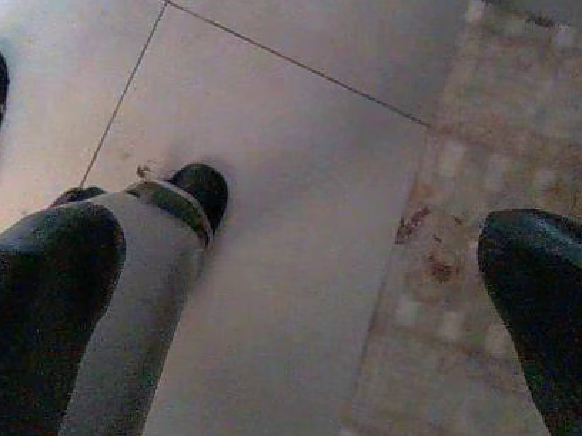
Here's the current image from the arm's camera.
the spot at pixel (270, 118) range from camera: 60.8 cm
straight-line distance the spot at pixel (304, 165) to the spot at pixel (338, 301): 15.1 cm
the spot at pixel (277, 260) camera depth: 62.8 cm
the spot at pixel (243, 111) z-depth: 60.6 cm
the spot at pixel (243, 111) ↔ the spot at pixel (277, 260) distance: 16.3 cm
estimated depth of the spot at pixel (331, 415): 65.3 cm
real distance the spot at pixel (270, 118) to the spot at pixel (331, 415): 33.0 cm
